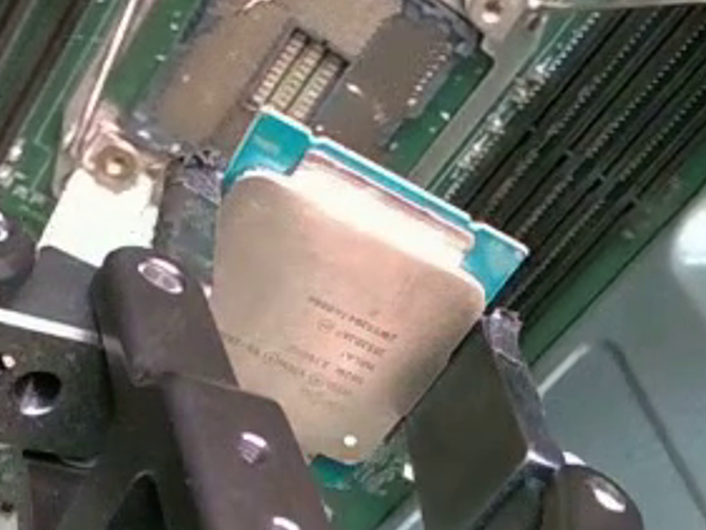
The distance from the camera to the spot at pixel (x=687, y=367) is 21.2 centimetres.
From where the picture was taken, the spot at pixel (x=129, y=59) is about 20.7 centimetres away.
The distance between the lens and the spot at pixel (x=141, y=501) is 8.5 centimetres.
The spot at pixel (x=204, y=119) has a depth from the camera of 21.2 centimetres.
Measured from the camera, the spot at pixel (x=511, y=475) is 12.4 centimetres away.
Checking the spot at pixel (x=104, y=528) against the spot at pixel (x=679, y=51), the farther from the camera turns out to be the spot at pixel (x=679, y=51).
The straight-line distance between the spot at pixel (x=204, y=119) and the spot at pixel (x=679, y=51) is 10.1 centimetres.
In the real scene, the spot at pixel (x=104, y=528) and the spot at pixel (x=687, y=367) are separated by 15.4 centimetres, point to point.
